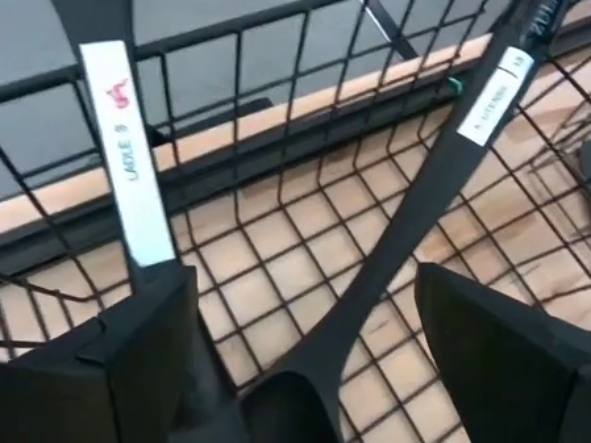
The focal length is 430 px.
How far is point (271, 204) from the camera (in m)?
0.257
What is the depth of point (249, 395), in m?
0.195
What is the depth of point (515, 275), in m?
0.266
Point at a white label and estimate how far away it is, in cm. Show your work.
Pixel: (124, 167)
Edges: (101, 43), (153, 264)
Size in the image = √((153 - 101)² + (264 - 43)²) = 227 px
Actual size ≈ 6.9 cm
Depth = focal length · actual size / size in the image = 430 · 6.9 / 227 = 13.1 cm
